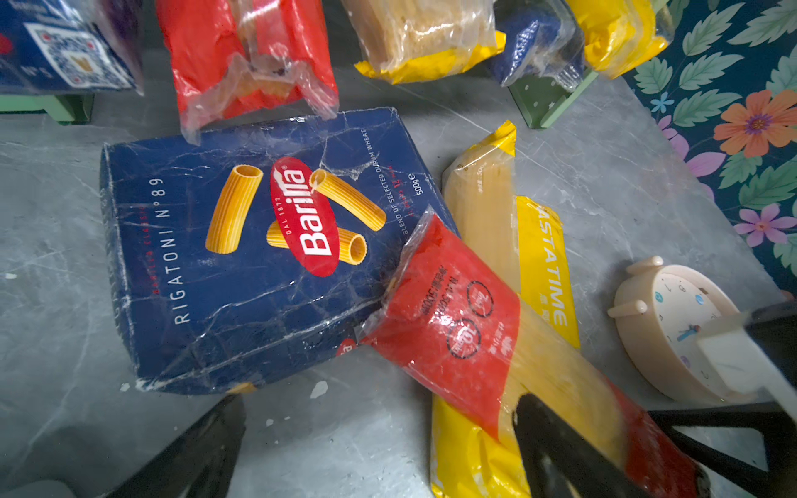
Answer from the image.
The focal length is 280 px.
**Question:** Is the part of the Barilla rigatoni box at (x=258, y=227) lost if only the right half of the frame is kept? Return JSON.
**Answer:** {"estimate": "yes"}

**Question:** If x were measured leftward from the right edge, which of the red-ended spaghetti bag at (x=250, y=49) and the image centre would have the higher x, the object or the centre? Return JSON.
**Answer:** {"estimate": "the object"}

